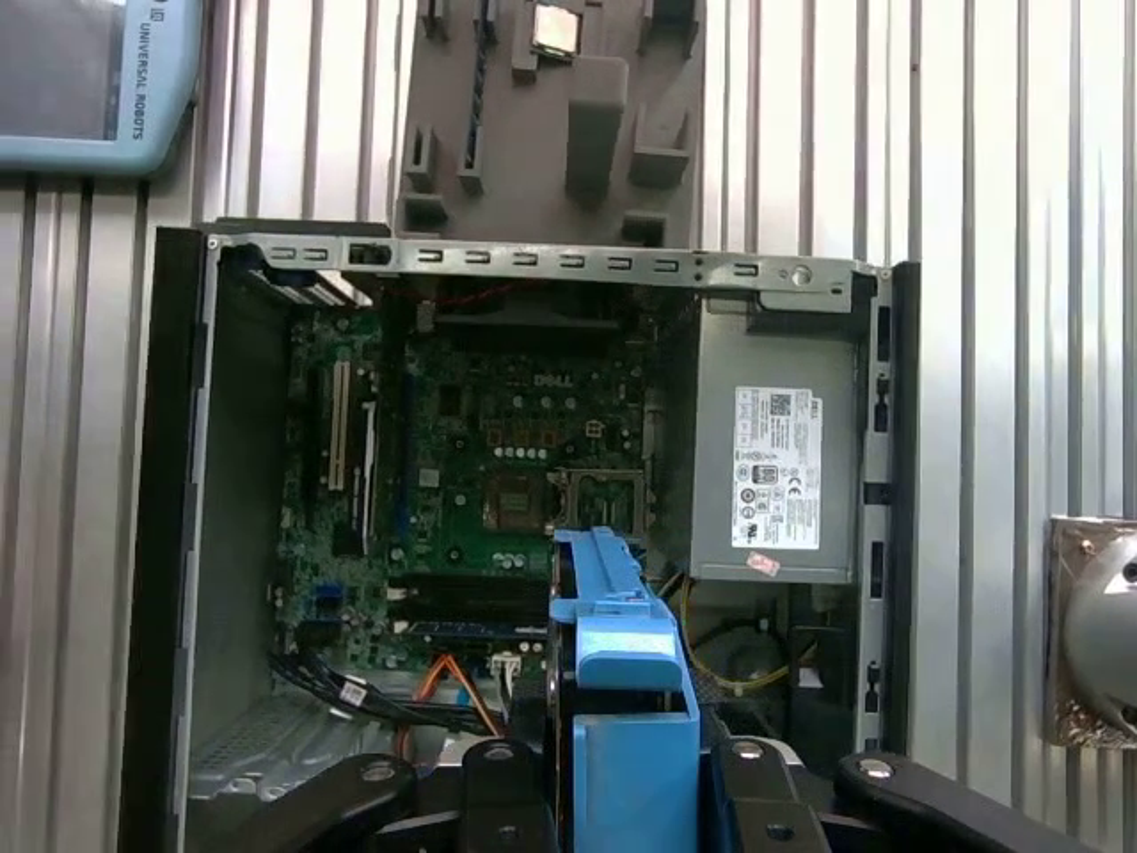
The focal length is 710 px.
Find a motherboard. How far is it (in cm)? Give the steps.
Position in the image: (445, 448)
Endpoints: (285, 482), (650, 505)
Size in pixels = sqrt((650 - 285)^2 + (505 - 482)^2) = 366 px
Real size: about 24.5 cm
Depth = focal length * real size / size in pixels = 710 * 24.5 / 366 = 47.5 cm
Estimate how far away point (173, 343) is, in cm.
32.3
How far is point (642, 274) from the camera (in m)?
0.33
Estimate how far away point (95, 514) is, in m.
0.49
